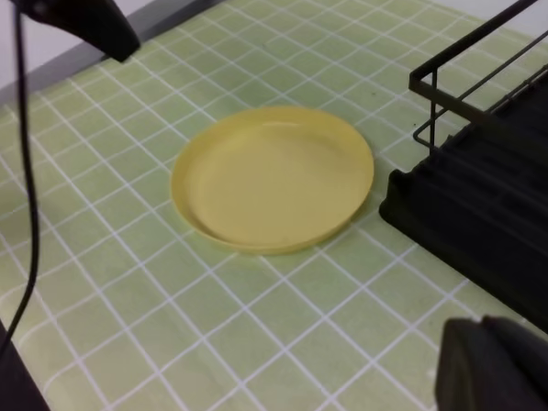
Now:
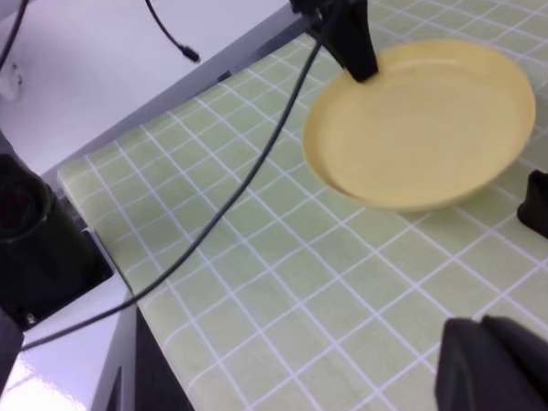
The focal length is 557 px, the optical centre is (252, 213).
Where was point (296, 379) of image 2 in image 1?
[161, 376]
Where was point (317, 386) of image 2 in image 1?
[181, 383]
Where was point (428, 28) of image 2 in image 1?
[307, 28]
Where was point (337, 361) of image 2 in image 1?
[203, 357]
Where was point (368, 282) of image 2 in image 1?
[238, 276]
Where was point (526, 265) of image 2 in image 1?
[384, 260]
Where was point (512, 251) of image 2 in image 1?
[372, 247]
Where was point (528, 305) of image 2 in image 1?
[384, 298]
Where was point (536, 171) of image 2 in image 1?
[396, 170]
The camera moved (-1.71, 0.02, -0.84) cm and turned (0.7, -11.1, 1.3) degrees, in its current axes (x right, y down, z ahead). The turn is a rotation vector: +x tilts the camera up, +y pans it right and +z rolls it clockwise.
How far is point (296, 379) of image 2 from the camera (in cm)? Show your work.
Same point in image 1: (161, 376)
Lens distortion: small
With the camera's turn undone = (161, 376) rotated by (-0.7, 11.1, -1.3) degrees = (273, 382)
Shift in x = 273 - 296 = -23 px
Pixels from centre = 273 - 252 = 21 px
Depth = (focal length × move right - pixels from centre × move ahead) / shift = (557 × (-1.71) - 21 × (-0.84)) / (-23) = (-952.47 - (-17.64)) / (-23) = -934.83 / (-23) = 40.6 cm
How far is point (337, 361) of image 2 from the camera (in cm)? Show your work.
Same point in image 1: (203, 357)
Lens distortion: small
With the camera's turn undone = (203, 357) rotated by (-0.7, 11.1, -1.3) degrees = (315, 364)
Shift in x = 315 - 337 = -22 px
Pixels from centre = 315 - 252 = 63 px
Depth = (focal length × move right - pixels from centre × move ahead) / shift = (557 × (-1.71) - 63 × (-0.84)) / (-22) = (-952.47 - (-52.92)) / (-22) = -899.55 / (-22) = 40.9 cm
